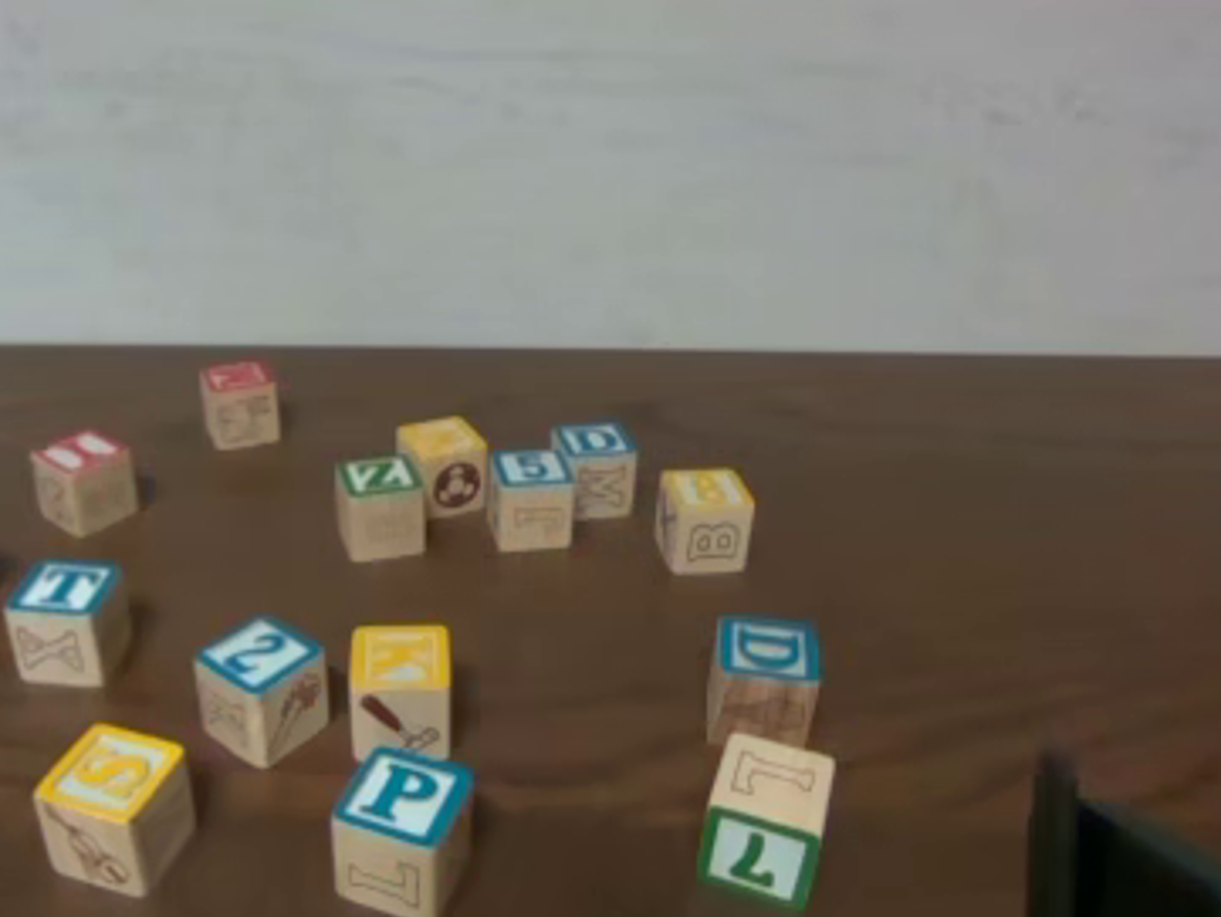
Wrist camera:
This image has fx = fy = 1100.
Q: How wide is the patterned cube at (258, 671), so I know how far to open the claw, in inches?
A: ~1.7 inches.
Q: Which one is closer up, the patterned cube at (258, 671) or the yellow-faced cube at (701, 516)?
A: The patterned cube.
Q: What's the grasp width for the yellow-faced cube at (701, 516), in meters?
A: ~0.036 meters.
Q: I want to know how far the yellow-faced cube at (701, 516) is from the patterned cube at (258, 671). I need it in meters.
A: ~0.185 meters.
